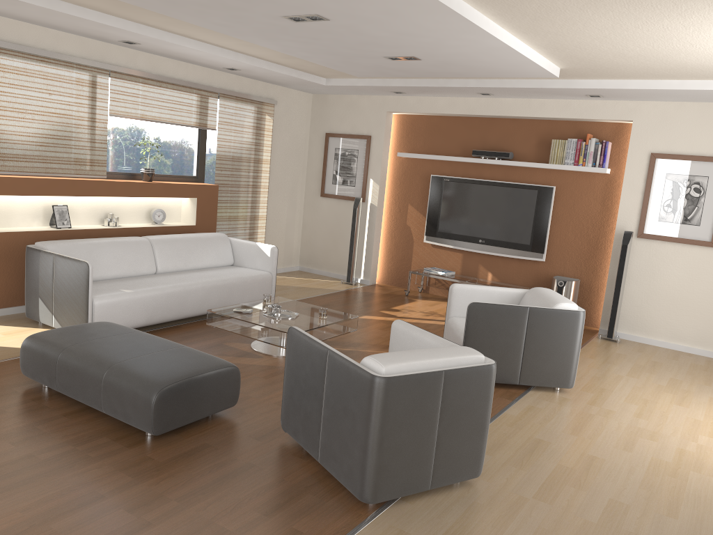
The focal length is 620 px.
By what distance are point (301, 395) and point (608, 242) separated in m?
4.89

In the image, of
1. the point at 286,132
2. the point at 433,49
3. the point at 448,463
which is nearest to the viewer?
the point at 448,463

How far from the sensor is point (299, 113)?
8.48 metres

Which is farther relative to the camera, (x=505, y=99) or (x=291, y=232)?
(x=291, y=232)

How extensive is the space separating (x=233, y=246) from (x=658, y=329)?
464cm

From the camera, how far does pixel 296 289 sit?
302 inches

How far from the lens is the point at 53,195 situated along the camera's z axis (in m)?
5.61

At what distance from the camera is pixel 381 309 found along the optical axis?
23.0ft

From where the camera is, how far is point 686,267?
6.32 meters

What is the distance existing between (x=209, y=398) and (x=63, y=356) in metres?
0.93

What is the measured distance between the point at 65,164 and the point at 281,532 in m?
4.45

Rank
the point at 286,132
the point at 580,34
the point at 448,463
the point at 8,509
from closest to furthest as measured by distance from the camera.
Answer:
1. the point at 8,509
2. the point at 448,463
3. the point at 580,34
4. the point at 286,132

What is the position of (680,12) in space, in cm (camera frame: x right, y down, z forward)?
(183, -144, 349)

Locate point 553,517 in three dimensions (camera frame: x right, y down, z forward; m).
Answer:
(0.94, 1.20, 2.95)

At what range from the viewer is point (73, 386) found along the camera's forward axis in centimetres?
359

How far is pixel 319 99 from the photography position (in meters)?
8.60

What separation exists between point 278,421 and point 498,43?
9.76 feet

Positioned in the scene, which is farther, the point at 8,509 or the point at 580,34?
the point at 580,34

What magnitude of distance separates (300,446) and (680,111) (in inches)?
205

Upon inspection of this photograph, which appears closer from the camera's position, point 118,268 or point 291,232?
point 118,268

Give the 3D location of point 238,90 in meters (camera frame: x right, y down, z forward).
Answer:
(-1.43, -2.14, 7.46)

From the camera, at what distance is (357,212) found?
8.16 metres

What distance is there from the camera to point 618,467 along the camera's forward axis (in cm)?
356
